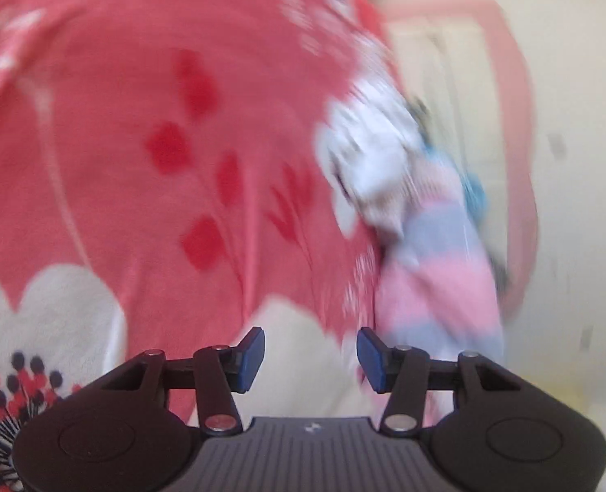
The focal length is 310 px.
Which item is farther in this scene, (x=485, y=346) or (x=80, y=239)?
(x=485, y=346)

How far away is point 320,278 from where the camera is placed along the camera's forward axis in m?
0.388

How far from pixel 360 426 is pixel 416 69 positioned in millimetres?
1204

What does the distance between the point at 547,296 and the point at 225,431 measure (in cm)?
170.8

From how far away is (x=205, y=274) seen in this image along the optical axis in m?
0.229

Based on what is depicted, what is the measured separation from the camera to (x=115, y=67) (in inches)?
6.00

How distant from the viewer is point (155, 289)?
189 mm

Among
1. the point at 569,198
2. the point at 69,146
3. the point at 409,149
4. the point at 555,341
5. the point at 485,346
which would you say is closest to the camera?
the point at 69,146

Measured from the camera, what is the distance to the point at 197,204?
0.742 ft

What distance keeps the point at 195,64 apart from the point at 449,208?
0.576 metres

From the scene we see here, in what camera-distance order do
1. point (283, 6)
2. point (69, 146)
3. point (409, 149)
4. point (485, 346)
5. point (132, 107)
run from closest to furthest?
point (69, 146)
point (132, 107)
point (283, 6)
point (485, 346)
point (409, 149)

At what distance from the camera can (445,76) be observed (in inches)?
36.50

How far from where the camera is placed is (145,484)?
0.122 ft

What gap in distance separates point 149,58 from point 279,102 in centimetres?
17.8

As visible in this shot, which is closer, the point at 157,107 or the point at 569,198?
the point at 157,107

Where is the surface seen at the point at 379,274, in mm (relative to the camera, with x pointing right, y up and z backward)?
(158, -58, -619)

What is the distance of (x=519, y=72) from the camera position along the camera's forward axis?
80.8cm

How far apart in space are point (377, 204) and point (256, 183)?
0.338 meters

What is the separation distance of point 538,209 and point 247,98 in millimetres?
1307

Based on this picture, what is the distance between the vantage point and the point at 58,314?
12.5 cm

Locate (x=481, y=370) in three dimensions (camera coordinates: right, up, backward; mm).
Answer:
(57, -39, -79)

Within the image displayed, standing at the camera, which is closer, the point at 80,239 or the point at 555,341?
the point at 80,239

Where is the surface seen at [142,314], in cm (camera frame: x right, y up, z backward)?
(-10.5, -4.3, -17.7)
